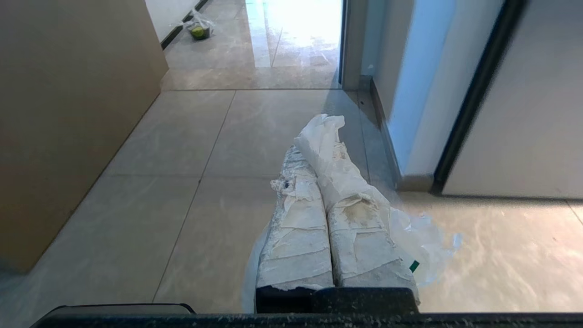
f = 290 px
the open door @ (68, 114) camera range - 97.2cm
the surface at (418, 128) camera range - 82.8cm
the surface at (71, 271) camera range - 84.8cm
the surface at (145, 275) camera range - 82.7cm
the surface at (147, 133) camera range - 129.9cm
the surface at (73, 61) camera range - 98.7cm
